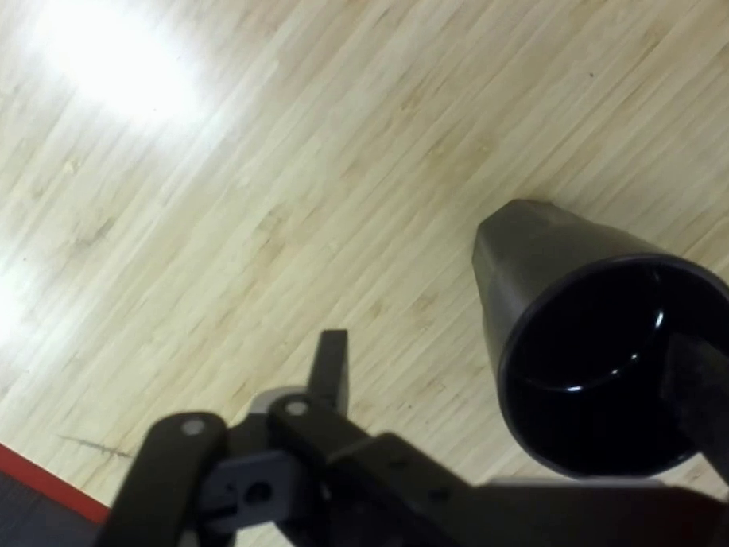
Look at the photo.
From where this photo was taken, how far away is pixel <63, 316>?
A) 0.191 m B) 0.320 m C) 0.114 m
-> B) 0.320 m
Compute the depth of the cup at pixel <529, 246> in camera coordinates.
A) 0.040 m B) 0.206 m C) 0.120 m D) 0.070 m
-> B) 0.206 m
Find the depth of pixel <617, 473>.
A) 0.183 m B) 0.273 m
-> A) 0.183 m
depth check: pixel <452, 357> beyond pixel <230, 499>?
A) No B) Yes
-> B) Yes
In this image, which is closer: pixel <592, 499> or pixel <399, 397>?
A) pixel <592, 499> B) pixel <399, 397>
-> A) pixel <592, 499>
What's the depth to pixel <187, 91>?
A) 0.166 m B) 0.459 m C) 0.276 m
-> C) 0.276 m
